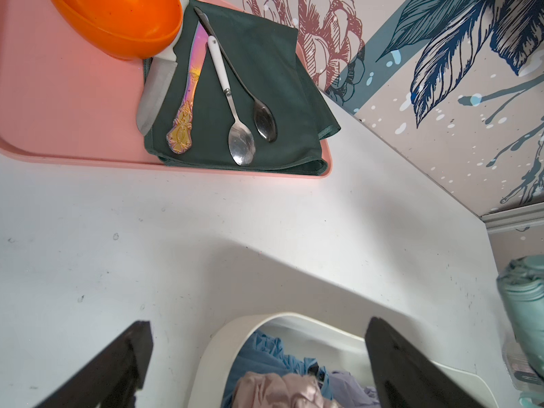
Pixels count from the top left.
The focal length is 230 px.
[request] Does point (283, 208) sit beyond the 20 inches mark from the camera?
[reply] no
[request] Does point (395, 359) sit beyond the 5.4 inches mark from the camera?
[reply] no
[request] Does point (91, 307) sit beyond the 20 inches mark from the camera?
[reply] no
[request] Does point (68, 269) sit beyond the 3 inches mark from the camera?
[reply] yes
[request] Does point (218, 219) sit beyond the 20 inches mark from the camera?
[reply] no
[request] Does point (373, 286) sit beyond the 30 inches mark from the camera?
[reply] no
